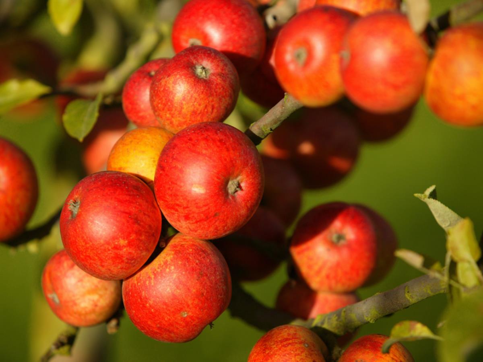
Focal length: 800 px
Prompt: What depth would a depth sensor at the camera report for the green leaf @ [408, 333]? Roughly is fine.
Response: ~40 centimeters

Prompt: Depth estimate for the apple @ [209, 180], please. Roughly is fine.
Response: ~44 centimeters

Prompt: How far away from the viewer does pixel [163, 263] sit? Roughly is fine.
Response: ~46 centimeters

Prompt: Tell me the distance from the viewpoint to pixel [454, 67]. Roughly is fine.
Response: ~38 centimeters

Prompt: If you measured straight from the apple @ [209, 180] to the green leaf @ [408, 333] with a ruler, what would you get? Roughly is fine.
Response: ~13 centimeters

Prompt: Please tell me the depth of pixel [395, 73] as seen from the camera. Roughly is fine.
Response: ~39 centimeters

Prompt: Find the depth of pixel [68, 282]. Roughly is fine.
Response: ~51 centimeters

